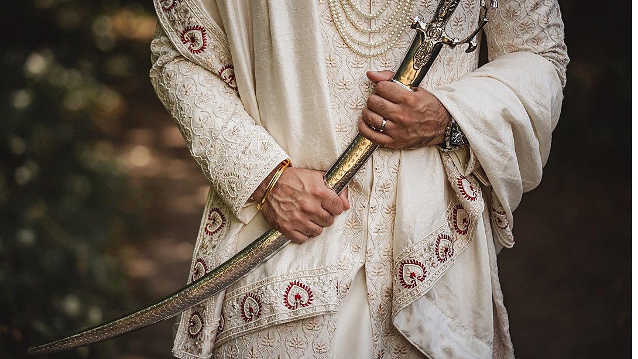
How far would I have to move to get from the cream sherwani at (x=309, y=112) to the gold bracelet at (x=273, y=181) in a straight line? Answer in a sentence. The gold bracelet at (x=273, y=181) lies at a distance from the cream sherwani at (x=309, y=112) of about 0.4 feet.
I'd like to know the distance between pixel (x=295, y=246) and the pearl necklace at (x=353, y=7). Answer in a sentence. As the crow flies, pixel (x=295, y=246) to the pearl necklace at (x=353, y=7) is 1.1 feet.
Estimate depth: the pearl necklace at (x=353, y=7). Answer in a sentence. Looking through the camera, the pearl necklace at (x=353, y=7) is about 4.7 feet away.
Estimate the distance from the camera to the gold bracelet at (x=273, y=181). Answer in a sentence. The camera's distance to the gold bracelet at (x=273, y=181) comes out to 4.6 feet.
